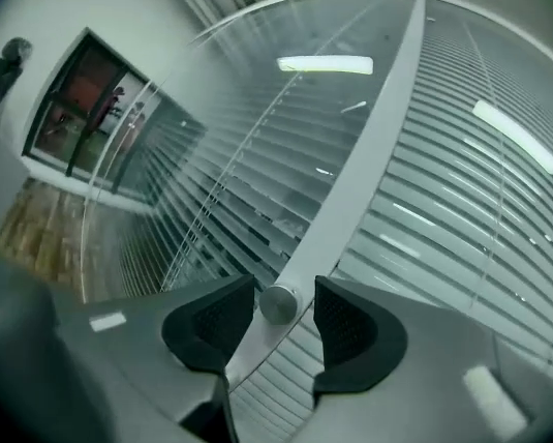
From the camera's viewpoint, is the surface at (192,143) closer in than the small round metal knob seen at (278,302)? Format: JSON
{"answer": false}
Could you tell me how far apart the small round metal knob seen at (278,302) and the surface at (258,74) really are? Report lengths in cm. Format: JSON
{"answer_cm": 39.8}
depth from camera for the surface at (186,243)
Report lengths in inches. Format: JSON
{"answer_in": 8.8}
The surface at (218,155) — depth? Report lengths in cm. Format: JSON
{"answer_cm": 23.3}
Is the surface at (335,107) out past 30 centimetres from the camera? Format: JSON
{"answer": false}
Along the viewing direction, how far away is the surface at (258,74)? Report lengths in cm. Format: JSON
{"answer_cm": 24.9}
